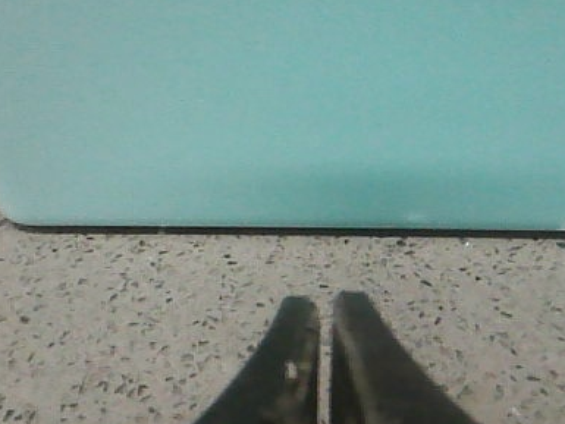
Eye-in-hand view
Is pixel column 269, row 357 nearer to the camera than pixel column 531, row 418, or the other way round?
pixel column 269, row 357
Calculate the distance from pixel column 317, row 44 to pixel column 269, row 357. I need it in centimeters. Digits only.
9
Measure how far pixel column 363, row 185 and pixel column 132, row 18 are from each other. I need it in centimeters. Digits only.
7
How far into the scene is pixel column 132, row 18, counting from the camera? I need it in centimeters. Digits only.
16
Please tell me the depth of pixel column 363, row 185 as seen from the camera. I need it in centimeters. Digits only.
19
